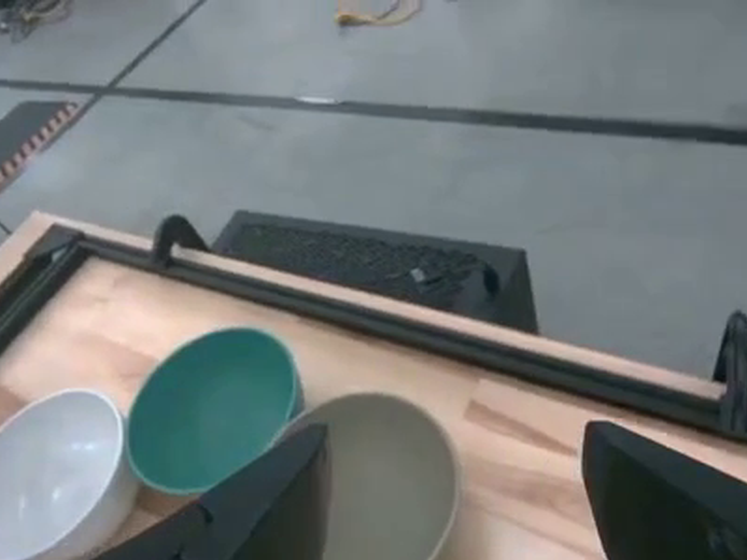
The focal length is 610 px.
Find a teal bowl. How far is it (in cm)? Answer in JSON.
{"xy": [217, 402], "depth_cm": 54.0}
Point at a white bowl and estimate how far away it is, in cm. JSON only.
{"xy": [47, 482], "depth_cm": 55.9}
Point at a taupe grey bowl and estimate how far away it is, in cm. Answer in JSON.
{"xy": [394, 473], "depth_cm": 44.4}
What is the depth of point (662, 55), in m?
2.092
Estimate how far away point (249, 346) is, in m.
0.529
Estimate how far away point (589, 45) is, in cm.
223.7
